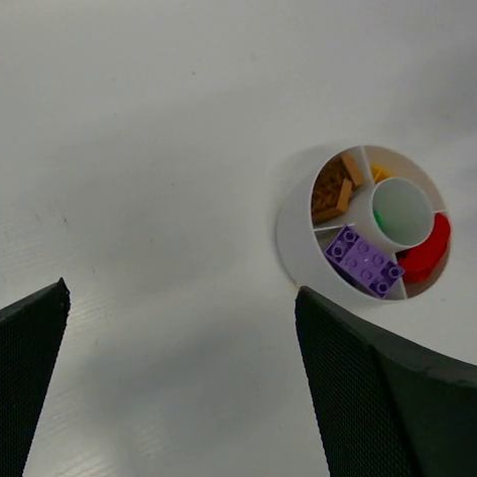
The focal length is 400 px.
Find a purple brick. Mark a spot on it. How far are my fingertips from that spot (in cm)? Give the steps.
Where the fingertips would meet: at (179, 291), depth ≈ 14.9 cm
Purple brick: at (363, 262), depth ≈ 32.8 cm
Forward = object depth − fingertip depth = 32.8 − 14.9 = 17.9 cm
Right of the fingertips ≈ 14.6 cm
Down from the fingertips ≈ -0.3 cm
Straight-line distance = √(forward² + right² + down²) = √(17.9² + 14.6² + (-0.3)²) = 23.1 cm
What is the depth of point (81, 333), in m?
0.37
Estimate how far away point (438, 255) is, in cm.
35.0
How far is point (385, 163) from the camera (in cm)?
39.3
